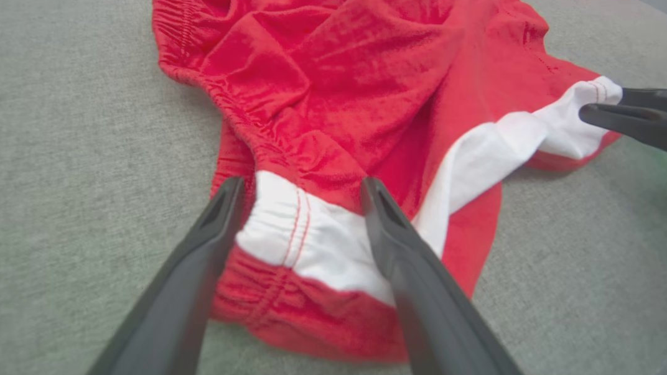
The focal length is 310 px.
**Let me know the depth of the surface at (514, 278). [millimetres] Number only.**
133

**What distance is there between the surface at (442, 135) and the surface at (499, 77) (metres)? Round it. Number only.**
0.10

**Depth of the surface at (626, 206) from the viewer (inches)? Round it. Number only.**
7

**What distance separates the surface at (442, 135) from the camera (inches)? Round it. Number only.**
5

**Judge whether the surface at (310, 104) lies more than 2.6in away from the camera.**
yes

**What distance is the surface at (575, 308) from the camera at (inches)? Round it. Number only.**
5

